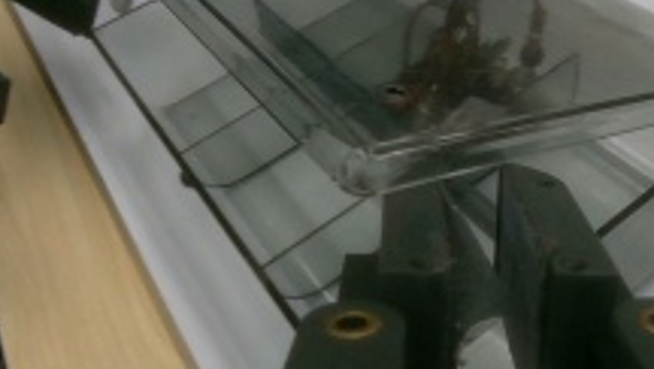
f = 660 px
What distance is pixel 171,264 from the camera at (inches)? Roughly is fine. 9
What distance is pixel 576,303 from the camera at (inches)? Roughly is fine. 3
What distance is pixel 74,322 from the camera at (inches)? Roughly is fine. 10
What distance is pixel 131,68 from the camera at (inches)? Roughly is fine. 10
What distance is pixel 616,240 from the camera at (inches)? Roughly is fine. 6
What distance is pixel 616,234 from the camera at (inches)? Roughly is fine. 6
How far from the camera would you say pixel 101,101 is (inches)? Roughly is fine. 11
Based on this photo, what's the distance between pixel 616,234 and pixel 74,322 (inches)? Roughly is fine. 7
